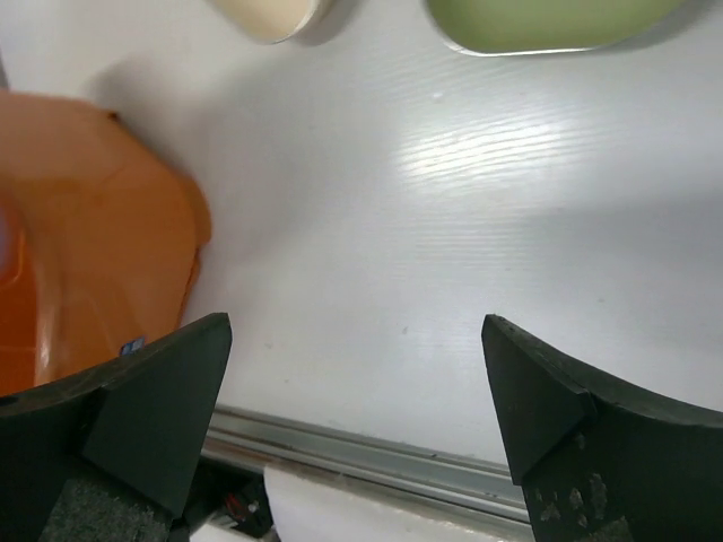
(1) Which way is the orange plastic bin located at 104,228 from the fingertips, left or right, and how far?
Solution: 0.205 metres left
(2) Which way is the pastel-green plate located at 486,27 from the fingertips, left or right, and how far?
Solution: 0.073 metres right
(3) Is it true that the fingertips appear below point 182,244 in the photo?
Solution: yes
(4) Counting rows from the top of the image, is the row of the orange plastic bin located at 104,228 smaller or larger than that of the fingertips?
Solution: smaller
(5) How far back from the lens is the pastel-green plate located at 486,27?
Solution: 0.261 metres
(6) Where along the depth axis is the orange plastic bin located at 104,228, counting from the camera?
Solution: 0.345 metres
